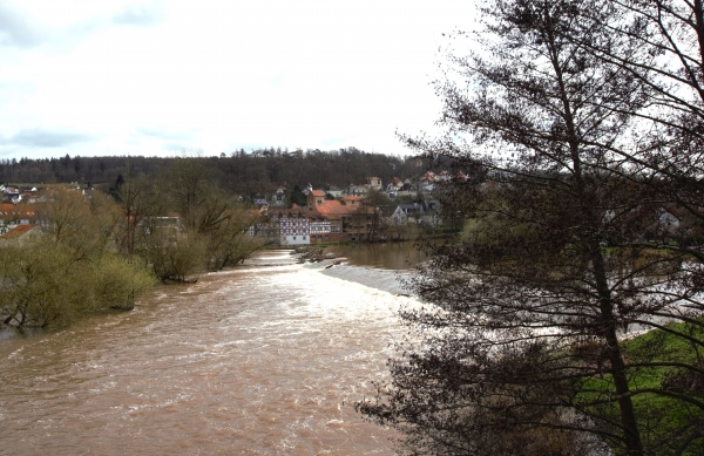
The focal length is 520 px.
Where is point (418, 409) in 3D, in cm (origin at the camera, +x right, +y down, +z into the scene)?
(67, 182, 524)

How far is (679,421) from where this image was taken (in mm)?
6270

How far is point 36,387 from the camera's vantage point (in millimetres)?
11406

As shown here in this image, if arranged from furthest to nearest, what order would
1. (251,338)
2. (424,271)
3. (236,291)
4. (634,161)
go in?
(236,291) > (251,338) > (424,271) > (634,161)

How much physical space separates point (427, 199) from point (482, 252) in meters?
1.35

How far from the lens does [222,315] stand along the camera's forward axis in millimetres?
19344

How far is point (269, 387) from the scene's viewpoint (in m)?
11.0

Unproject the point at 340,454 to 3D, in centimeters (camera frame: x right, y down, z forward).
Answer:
(-17, 341, 787)

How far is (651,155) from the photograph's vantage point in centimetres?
413

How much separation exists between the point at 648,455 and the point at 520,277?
6.06 ft

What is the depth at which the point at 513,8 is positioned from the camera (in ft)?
16.5

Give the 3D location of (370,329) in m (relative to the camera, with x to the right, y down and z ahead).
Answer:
(0.56, 3.13, 16.00)

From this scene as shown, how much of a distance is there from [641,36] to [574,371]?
10.8 ft

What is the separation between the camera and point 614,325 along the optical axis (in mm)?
4090

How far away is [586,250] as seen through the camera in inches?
172

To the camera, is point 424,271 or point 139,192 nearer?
point 424,271

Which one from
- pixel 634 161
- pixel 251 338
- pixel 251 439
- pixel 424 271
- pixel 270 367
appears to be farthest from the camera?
pixel 251 338

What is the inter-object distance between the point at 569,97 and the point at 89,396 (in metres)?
10.5

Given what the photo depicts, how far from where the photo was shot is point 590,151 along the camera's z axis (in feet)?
15.1

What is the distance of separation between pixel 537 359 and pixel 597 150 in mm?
1949

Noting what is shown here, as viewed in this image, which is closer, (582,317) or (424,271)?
(582,317)

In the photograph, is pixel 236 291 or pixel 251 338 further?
pixel 236 291

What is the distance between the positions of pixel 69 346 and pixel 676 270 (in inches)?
611
